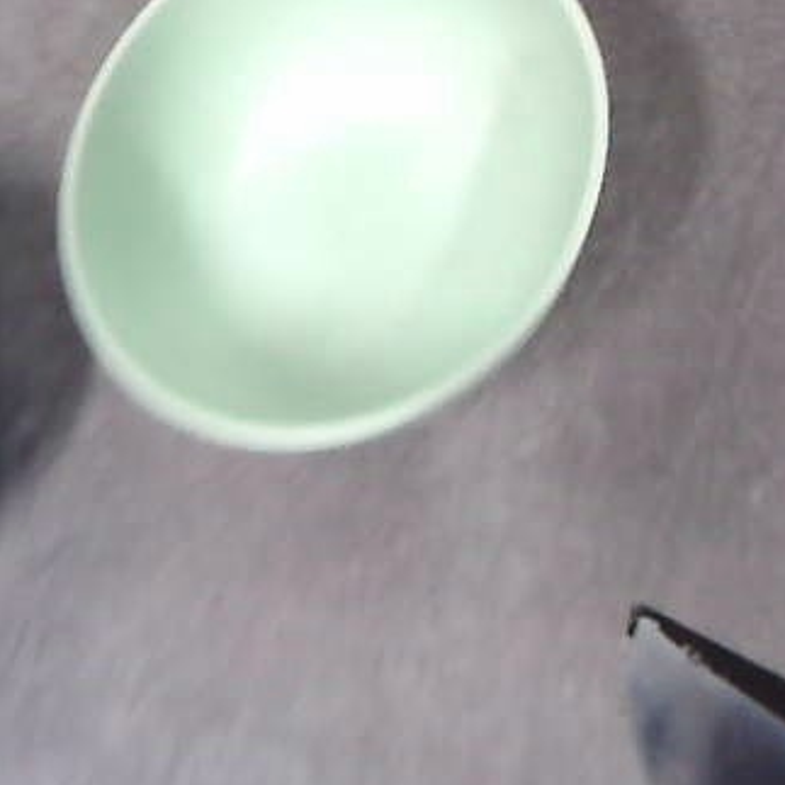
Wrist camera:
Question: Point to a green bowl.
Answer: (331,171)

